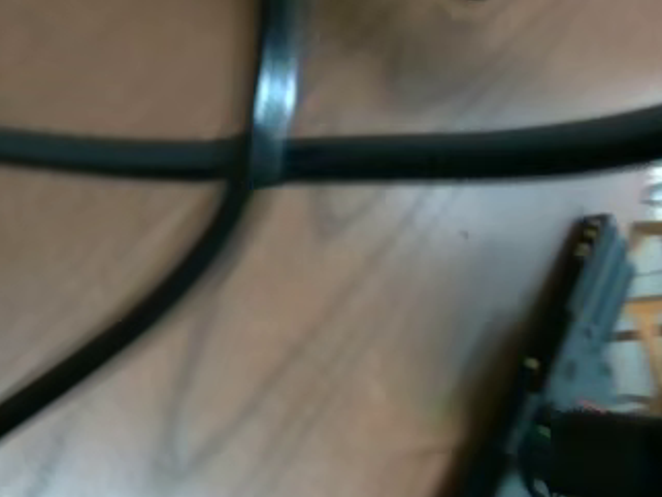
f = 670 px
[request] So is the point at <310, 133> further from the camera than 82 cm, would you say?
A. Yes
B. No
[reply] B. No
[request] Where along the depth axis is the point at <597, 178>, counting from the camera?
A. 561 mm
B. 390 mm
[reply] A. 561 mm
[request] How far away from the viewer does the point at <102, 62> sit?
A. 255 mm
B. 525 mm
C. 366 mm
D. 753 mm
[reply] A. 255 mm
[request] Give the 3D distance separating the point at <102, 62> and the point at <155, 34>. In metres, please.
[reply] 0.030 m
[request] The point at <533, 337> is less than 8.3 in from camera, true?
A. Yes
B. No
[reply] B. No
